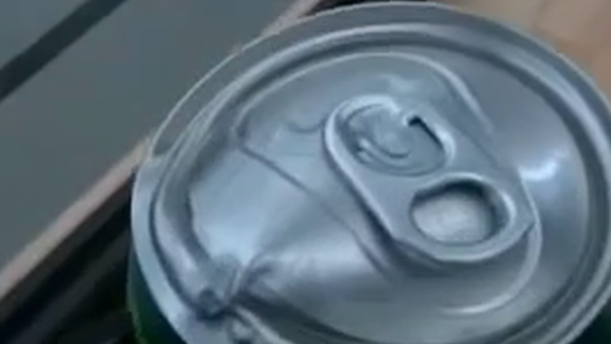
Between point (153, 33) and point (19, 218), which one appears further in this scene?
point (153, 33)

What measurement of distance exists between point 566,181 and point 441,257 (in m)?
0.017

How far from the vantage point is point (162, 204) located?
0.080 metres

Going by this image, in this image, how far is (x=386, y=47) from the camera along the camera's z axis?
9.0 centimetres

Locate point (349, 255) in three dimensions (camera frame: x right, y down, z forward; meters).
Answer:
(0.004, 0.008, 0.073)

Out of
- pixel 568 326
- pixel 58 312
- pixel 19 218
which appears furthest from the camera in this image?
pixel 19 218

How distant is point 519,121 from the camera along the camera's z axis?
3.21 inches

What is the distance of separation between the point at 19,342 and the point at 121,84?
1294 mm

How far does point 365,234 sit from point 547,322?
19mm

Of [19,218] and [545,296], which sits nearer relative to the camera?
[545,296]

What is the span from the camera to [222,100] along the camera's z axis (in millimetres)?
86

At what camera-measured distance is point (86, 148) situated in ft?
4.399

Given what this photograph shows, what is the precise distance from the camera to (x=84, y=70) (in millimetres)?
1461

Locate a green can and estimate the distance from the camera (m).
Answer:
(383, 245), 0.073 m

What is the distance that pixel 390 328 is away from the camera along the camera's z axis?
0.070 metres

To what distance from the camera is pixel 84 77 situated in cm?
145.2

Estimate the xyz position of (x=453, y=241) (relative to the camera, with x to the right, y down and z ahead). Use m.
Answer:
(0.015, 0.007, 0.074)
